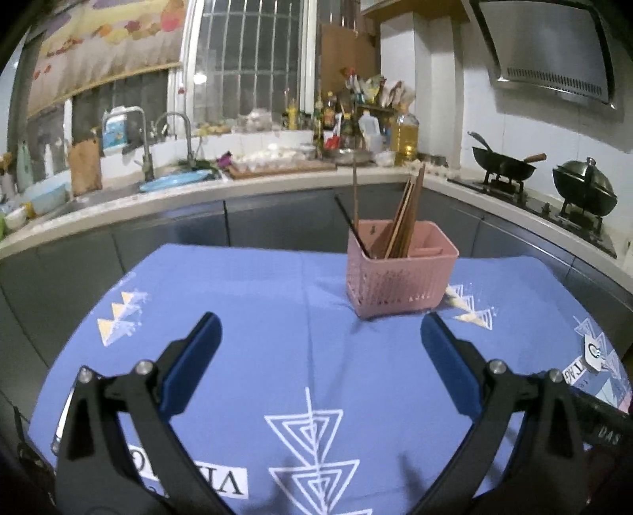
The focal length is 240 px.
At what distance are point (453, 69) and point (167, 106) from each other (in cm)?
153.5

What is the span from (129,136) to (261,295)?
1.134 meters

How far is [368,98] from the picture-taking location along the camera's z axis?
110.5 centimetres

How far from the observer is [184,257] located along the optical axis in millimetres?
492

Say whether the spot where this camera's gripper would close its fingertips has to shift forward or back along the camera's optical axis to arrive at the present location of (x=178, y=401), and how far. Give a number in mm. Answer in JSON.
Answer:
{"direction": "back", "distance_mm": 68}

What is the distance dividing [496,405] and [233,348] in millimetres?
304

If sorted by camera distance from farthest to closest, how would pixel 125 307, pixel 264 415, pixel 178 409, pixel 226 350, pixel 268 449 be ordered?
pixel 125 307 → pixel 226 350 → pixel 264 415 → pixel 268 449 → pixel 178 409

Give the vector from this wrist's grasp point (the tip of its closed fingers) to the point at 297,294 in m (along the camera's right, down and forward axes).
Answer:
(-0.038, 0.038, 0.267)

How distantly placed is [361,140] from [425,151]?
418mm

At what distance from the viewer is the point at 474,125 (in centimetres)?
103.4

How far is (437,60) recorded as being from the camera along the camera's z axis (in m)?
0.979

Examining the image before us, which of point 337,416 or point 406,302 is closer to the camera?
point 337,416

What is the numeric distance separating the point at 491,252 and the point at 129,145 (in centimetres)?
157.6

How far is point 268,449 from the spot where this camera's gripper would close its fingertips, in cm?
17.4

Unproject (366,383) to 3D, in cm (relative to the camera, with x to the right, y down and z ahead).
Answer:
(5.5, 15.6, 25.5)

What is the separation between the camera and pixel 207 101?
1.057 metres

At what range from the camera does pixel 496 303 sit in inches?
14.86

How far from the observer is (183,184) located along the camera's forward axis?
2.202 feet

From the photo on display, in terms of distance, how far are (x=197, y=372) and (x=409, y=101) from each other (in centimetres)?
146.9

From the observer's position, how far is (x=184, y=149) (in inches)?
37.57

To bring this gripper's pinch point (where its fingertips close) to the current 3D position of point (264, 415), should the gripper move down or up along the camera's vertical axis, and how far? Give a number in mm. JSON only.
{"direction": "down", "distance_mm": 139}

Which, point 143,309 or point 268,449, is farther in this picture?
point 143,309

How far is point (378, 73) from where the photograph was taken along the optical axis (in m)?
1.293

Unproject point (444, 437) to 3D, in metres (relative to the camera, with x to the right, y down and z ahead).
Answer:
(0.136, 0.203, 0.182)

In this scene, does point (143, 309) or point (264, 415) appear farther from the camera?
point (143, 309)

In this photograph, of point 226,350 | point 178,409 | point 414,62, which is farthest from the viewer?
point 414,62

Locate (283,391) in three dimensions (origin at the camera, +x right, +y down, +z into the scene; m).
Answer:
(-0.042, 0.158, 0.239)
